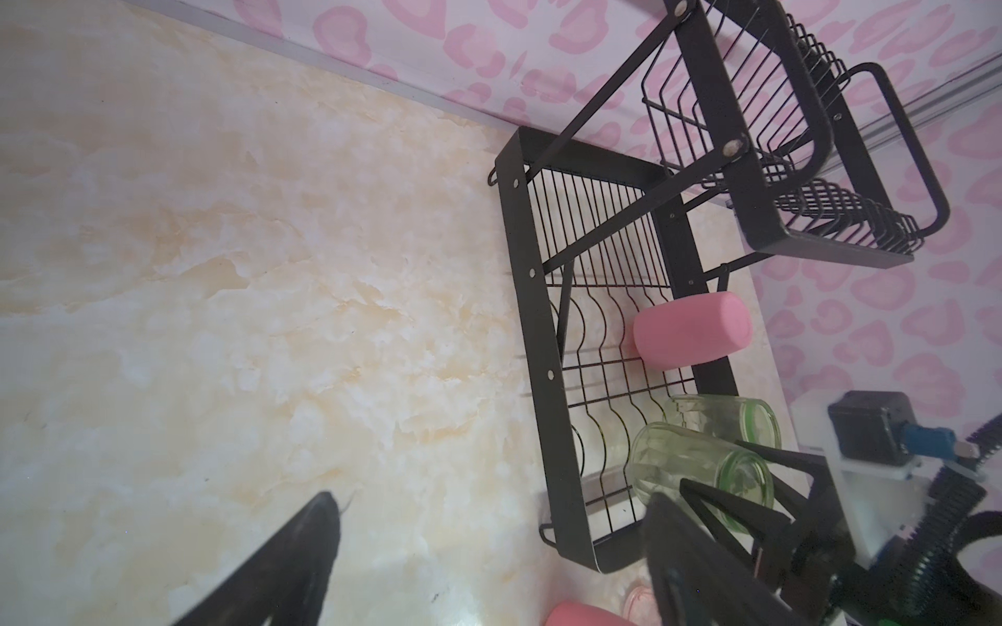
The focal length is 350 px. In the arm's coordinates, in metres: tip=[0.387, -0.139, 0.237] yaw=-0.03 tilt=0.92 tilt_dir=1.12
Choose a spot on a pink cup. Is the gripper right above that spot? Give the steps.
Pink cup: pixel (694, 329)
Going straight down, the gripper lands at: (349, 471)
Offset right in the picture ≈ 0.324 m
Offset up in the picture ≈ 0.128 m
Picture right, in the arm's axes = (cos(yaw), sin(yaw)) = (cos(-0.03), sin(-0.03)) = (1.000, -0.030)
Picture up, in the arm's axes = (-sin(yaw), cos(yaw)) = (0.030, 1.000)
Move = offset right · picture right + offset up · picture up = 0.324 · (1.000, -0.030) + 0.128 · (0.030, 1.000) = (0.328, 0.118) m
Goal = tip + move = (0.387, -0.139) + (0.328, 0.118) = (0.715, -0.021) m
Length of the move = √(0.328² + 0.118²) = 0.349 m
Lined up (within 0.02 m)? 0.349 ≥ 0.02, so no
